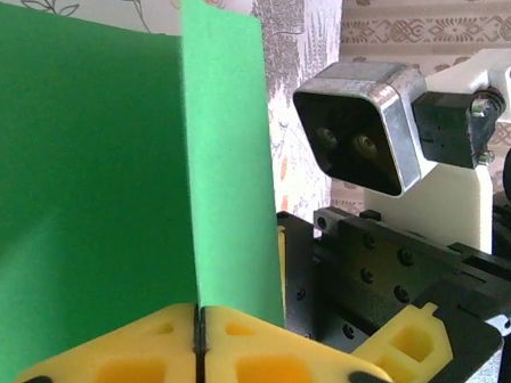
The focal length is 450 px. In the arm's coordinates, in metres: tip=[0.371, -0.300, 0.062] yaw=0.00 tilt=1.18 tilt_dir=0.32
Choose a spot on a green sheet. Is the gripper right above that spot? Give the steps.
Green sheet: at (116, 148)
Where the gripper would land: (47, 293)
Gap right in the image ≈ 0.028 m
Gap up in the image ≈ 0.033 m
Image right, in the arm's axes = (cos(yaw), sin(yaw)) = (cos(0.00), sin(0.00)) = (1.000, 0.000)
Image up, in the arm's axes = (-sin(yaw), cos(yaw)) = (0.000, 1.000)
Move = gap right * image right + gap up * image up = 0.028 * (1.000, 0.000) + 0.033 * (0.000, 1.000) = (0.028, 0.033) m
Target = tip + move = (0.371, -0.300) + (0.028, 0.033) = (0.399, -0.267) m
Length of the move = sqrt(0.028^2 + 0.033^2) = 0.043 m
Lined up (within 0.02 m)? 0.043 >= 0.02, so no
